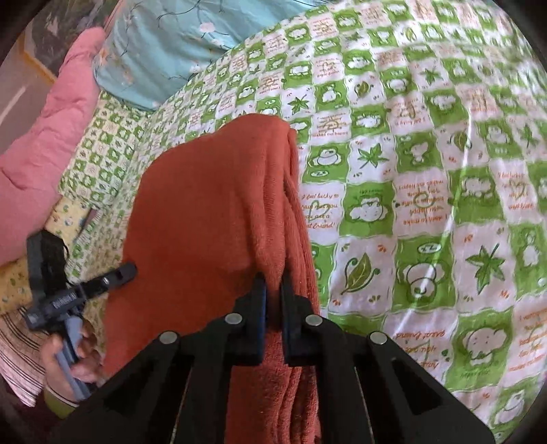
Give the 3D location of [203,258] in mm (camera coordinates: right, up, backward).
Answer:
(-51, -23, -151)

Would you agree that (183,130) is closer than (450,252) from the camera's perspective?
No

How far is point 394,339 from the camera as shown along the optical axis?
0.092 meters

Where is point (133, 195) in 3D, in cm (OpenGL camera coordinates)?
(-32.0, 7.4, -41.1)

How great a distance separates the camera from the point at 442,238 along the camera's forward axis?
9.8cm

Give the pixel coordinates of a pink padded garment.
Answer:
(41, 153)

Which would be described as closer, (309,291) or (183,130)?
(309,291)

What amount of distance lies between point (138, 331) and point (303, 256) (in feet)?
0.535

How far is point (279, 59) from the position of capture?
9.93 inches

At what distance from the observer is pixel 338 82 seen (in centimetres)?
19.9

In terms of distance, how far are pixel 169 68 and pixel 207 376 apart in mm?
597

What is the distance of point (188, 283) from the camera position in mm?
149

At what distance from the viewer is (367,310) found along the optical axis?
11.2cm

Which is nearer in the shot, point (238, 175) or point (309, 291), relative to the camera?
point (309, 291)

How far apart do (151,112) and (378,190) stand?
692 mm

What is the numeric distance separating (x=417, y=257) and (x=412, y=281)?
0.051 feet

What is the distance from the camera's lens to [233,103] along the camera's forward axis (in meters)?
0.284

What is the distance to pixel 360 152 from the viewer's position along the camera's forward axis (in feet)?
0.547
